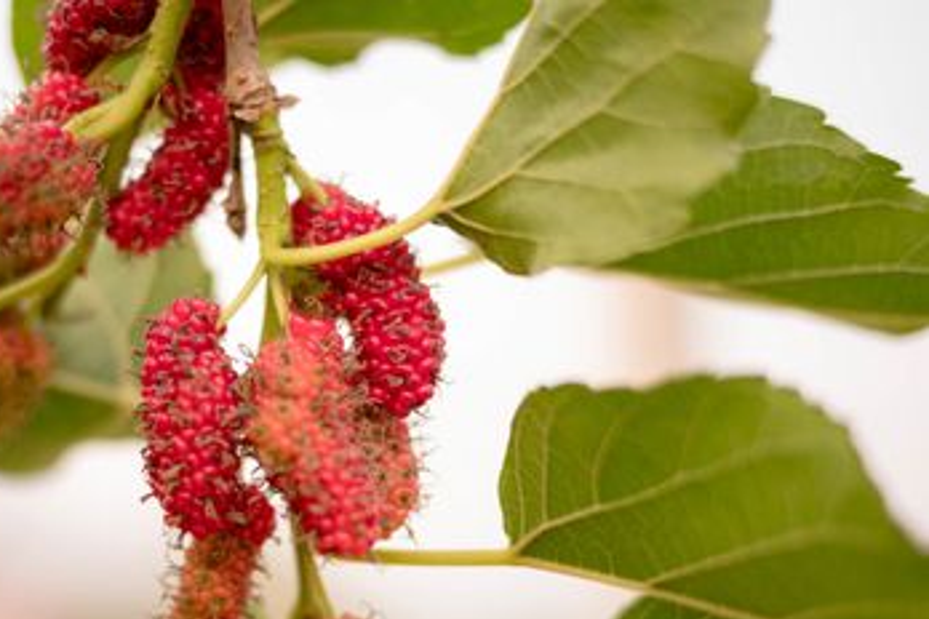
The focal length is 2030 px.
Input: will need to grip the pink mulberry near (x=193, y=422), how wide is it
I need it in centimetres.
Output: 0.9 centimeters
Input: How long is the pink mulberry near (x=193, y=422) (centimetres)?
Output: 2.3 centimeters
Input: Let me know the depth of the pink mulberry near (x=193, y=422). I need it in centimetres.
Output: 19.2 centimeters
